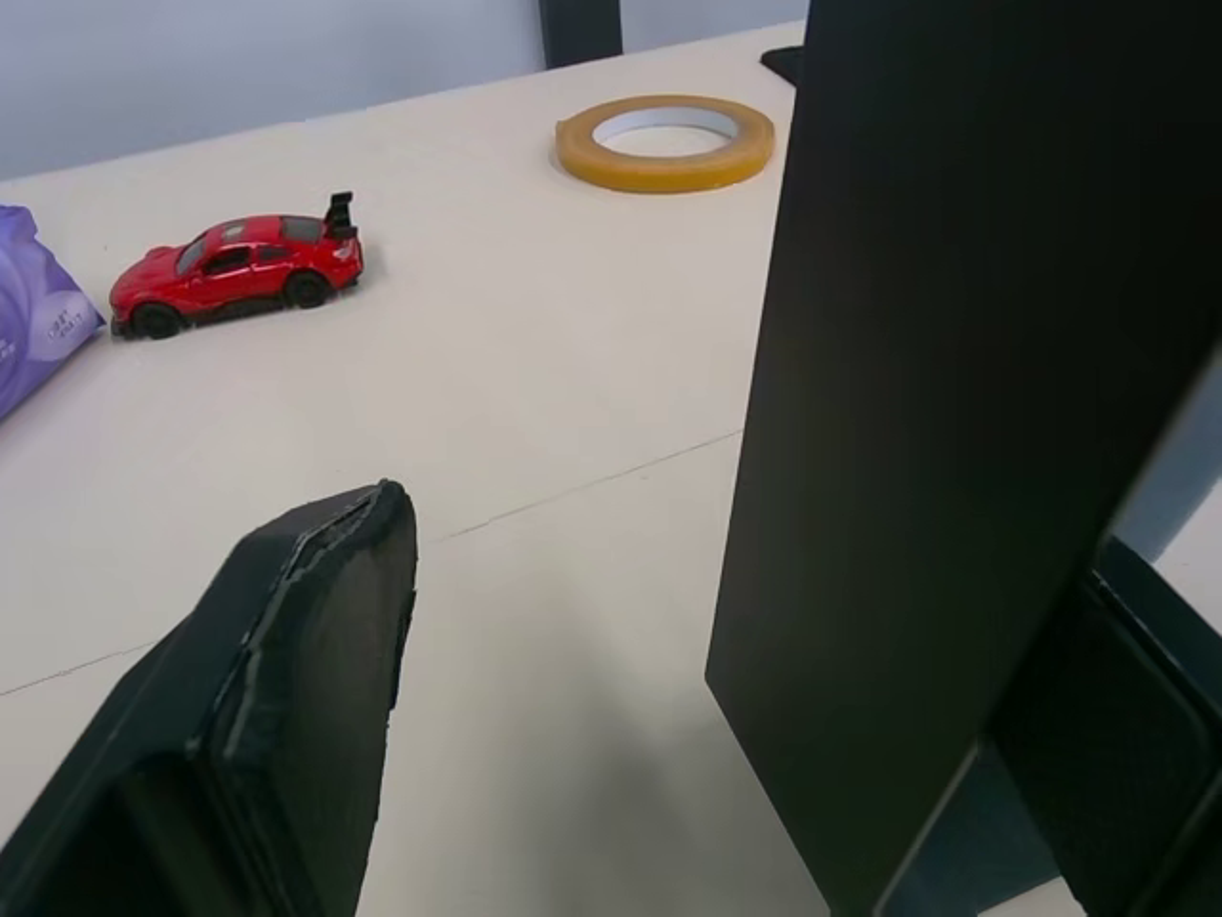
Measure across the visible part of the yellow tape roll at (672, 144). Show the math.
True size ≈ 11.1 cm
Opposite edges: (556, 144), (774, 144)
Size in the image = 774 - 556 = 218 px
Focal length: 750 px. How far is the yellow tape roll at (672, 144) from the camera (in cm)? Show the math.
Distance from the camera = focal length * true size / size in the image = 750 * 11.1 / 218 = 38.2 cm
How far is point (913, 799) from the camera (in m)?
0.085
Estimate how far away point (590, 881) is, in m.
0.133
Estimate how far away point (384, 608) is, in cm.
8.2
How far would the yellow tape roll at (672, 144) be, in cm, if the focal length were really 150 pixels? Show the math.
Distance from the camera = focal length * true size / size in the image = 150 * 11.1 / 218 = 7.6 cm
